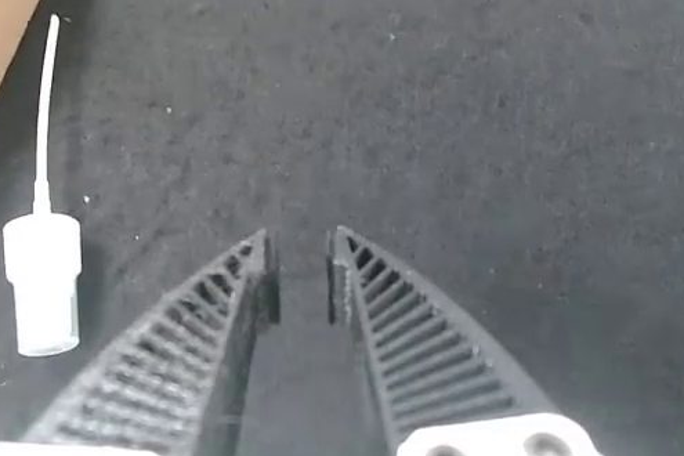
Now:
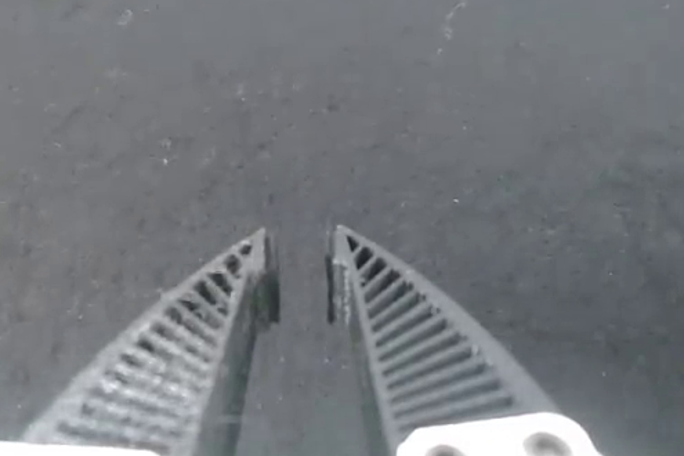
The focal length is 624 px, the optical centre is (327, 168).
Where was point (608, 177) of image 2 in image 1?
out of view
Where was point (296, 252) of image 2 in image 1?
[524, 167]
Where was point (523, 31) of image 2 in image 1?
out of view
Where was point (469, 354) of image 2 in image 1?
on the gripper
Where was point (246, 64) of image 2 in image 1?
out of view
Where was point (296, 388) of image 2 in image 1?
[505, 307]
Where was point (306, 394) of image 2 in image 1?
[515, 316]
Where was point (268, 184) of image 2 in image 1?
[502, 88]
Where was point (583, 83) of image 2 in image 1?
out of view
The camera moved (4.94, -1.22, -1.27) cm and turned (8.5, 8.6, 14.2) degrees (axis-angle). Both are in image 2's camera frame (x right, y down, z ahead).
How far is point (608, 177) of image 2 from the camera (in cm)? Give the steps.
Match in image 1: out of view, so can't triangulate
Depth ~ 24.3 cm
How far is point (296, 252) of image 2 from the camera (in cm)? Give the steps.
Match in image 1: (524, 167)
Lens distortion: small
Corrected for the turn = (524, 167) rotated by (-8.5, -8.6, -14.2) degrees = (432, 222)
Parallax in x = 432 - 296 = 136 px
Pixels from centre = 432 - 327 = 105 px
Depth = (focal length * move right - pixels from centre * move ahead) / parallax = (624 * 4.94 - 105 * (-1.27)) / 136 = (3082.56 - (-133.35)) / 136 = 3215.91 / 136 = 23.6 cm
